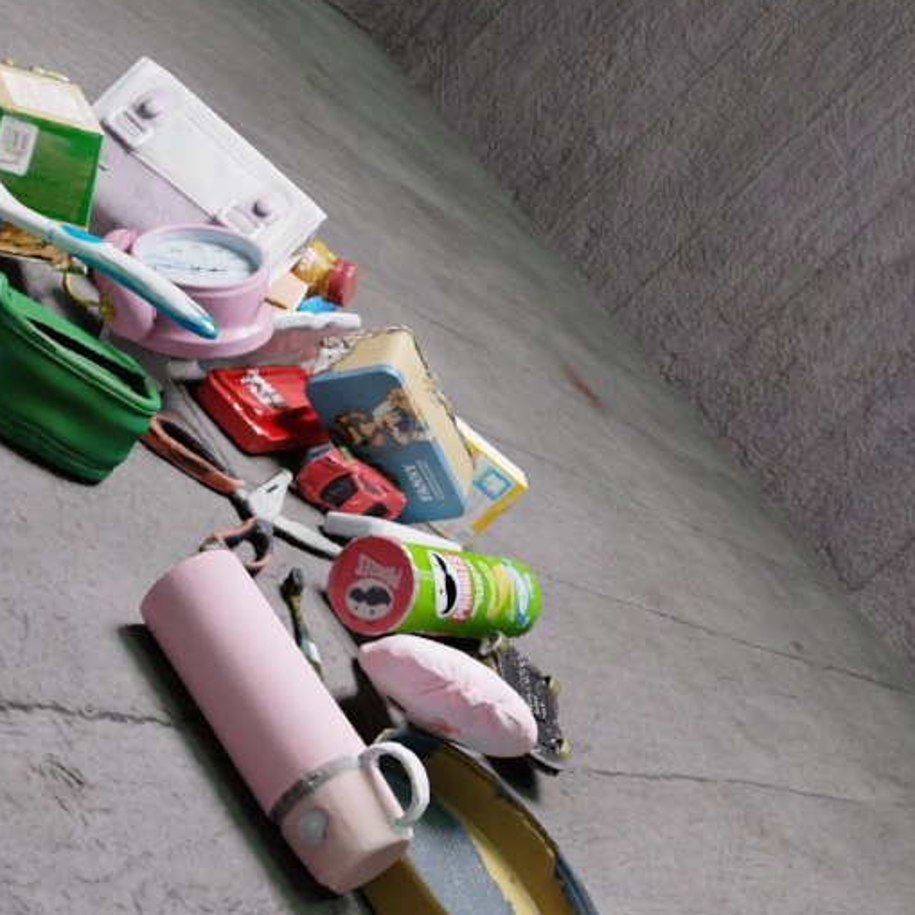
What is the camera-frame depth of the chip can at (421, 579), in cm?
126.1
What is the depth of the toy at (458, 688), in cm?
108.4
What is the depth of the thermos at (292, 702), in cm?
90.7
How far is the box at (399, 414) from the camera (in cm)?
134.0
